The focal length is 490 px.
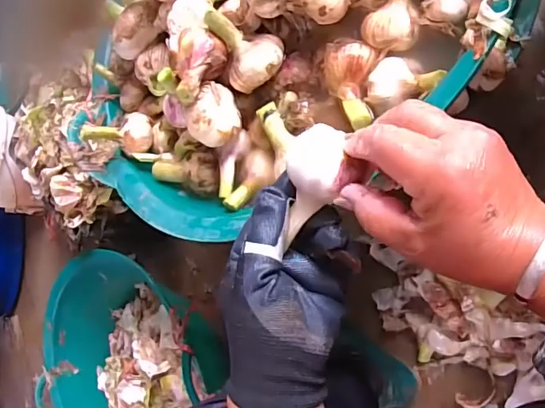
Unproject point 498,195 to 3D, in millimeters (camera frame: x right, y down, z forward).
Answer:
(105, -4, 212)

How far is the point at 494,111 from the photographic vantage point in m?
0.68

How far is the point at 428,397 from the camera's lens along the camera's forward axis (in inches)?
27.51

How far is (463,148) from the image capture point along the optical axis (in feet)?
0.71

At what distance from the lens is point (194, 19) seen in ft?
1.57

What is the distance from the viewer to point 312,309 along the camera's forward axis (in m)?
0.31

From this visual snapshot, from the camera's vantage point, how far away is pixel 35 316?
145.2cm

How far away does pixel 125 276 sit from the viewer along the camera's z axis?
1.01m

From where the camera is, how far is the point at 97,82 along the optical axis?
2.089 ft

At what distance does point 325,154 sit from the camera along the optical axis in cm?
28.5

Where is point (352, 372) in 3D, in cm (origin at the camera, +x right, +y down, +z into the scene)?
(9.2, 21.1, 59.0)
